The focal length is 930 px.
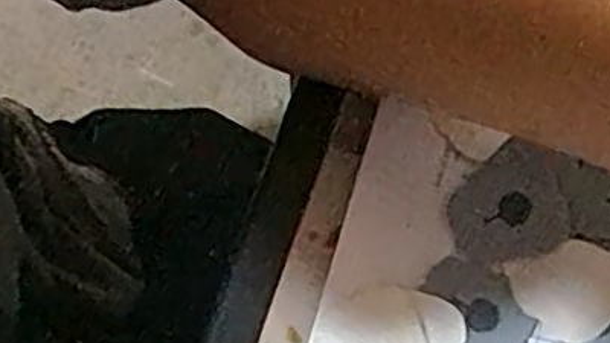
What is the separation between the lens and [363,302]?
30.4 centimetres

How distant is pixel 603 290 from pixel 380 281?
0.238 ft

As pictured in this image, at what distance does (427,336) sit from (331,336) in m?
0.031

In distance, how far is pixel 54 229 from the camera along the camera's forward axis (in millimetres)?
541

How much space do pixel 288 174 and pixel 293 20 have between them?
2.67 inches

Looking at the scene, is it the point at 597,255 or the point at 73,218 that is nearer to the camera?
the point at 597,255

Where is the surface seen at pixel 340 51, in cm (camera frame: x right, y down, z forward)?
(1.1, -3.8, 29.2)

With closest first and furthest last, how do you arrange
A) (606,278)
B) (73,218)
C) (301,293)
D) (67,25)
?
(606,278), (301,293), (73,218), (67,25)

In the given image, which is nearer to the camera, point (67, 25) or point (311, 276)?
point (311, 276)

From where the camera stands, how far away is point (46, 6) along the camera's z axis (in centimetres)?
123.5

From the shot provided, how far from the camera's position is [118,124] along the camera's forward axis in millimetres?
635

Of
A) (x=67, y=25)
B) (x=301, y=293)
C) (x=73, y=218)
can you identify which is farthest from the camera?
(x=67, y=25)

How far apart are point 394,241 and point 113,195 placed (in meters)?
0.285

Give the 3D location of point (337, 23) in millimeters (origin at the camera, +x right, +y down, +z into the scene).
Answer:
(10, -46, 289)

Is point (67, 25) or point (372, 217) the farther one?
point (67, 25)

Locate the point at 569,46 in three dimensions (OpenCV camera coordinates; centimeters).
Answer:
(6.6, -3.1, 22.7)

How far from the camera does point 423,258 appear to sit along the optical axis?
311mm

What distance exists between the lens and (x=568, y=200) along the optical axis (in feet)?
1.003

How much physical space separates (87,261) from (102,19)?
2.444ft

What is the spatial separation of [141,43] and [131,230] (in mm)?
707

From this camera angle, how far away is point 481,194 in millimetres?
315

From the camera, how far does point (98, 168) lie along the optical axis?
564mm

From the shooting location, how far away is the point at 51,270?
53.4 centimetres
